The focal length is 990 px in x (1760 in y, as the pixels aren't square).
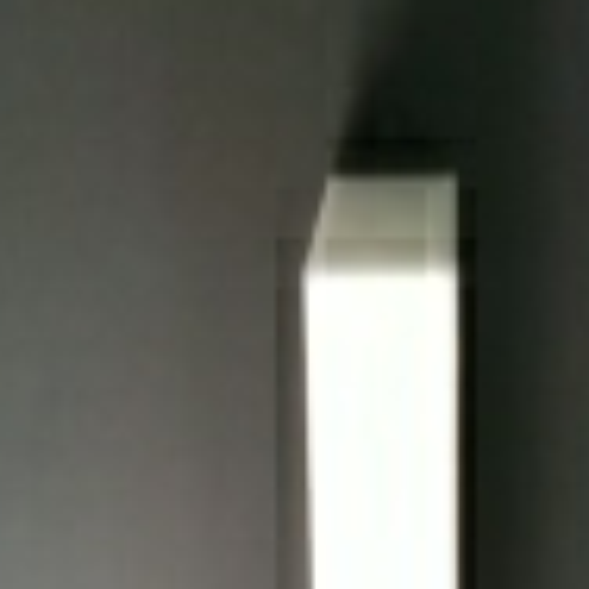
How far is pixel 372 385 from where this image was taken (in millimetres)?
132

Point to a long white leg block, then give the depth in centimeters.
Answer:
[379, 579], 13.7 centimeters

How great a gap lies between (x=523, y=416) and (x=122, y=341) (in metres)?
0.068

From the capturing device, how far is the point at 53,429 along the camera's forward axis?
17.5 cm

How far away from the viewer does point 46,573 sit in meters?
0.180

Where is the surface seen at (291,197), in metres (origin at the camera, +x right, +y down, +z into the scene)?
(0.000, -0.009, 0.162)

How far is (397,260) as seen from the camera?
134 mm

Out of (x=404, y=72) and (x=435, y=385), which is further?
(x=404, y=72)

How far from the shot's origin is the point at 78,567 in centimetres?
17.9

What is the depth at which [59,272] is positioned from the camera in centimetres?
17.0

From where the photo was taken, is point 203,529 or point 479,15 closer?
point 479,15

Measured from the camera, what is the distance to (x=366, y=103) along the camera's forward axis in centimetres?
15.8

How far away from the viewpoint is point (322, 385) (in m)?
0.133

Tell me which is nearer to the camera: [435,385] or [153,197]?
[435,385]

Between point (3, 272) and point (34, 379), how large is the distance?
1.1 cm

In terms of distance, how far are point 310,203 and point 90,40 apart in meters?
0.038

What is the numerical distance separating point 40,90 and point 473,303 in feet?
0.239

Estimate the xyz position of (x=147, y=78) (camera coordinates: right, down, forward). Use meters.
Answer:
(-0.024, -0.020, 0.163)
